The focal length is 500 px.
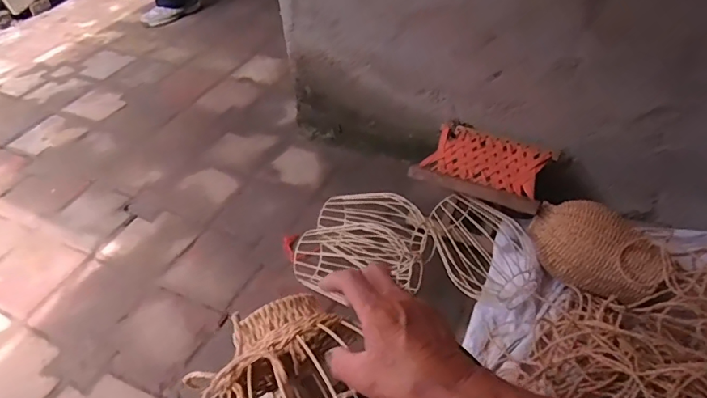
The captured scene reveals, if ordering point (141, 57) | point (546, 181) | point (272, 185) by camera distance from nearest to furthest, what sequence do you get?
point (546, 181) → point (272, 185) → point (141, 57)

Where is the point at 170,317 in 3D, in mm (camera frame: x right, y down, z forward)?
(-404, 261, 1107)

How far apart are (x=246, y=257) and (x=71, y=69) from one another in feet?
4.241

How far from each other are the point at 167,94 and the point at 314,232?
3.214 ft

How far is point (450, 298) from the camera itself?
1.107 m

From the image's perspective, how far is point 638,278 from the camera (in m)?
1.005

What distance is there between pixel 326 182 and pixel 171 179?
1.485ft

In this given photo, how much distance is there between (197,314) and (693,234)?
1185mm

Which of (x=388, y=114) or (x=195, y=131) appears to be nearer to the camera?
(x=388, y=114)

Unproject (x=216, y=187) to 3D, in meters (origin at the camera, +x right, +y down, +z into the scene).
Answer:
(-0.387, -0.033, 1.417)

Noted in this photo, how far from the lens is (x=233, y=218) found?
1327 millimetres

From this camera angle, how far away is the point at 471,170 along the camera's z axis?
1157mm

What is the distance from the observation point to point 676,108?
3.921 ft

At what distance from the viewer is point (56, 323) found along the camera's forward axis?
1.110 m

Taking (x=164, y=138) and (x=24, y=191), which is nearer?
(x=24, y=191)

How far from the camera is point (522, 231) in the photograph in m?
1.135

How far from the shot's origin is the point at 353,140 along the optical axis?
4.954 ft

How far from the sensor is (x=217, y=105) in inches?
68.36

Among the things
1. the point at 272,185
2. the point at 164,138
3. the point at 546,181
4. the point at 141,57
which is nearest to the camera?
the point at 546,181

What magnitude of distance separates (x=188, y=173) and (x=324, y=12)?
609 mm

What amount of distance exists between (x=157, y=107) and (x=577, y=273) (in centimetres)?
142.4

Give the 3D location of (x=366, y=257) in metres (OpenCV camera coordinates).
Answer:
(0.029, 0.127, 1.091)

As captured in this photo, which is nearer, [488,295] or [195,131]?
[488,295]
